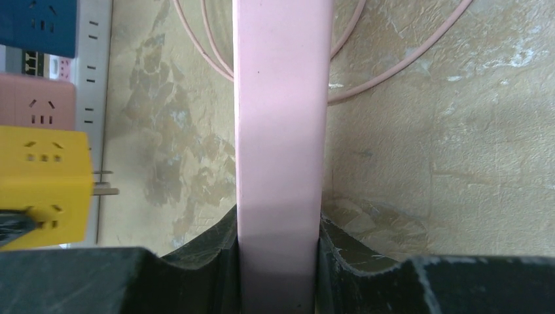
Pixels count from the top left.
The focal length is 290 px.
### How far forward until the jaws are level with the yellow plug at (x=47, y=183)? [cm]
1.9 centimetres

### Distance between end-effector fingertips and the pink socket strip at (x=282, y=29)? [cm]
9.8 centimetres

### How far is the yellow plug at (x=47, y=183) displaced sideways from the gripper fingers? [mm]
left 134 millimetres

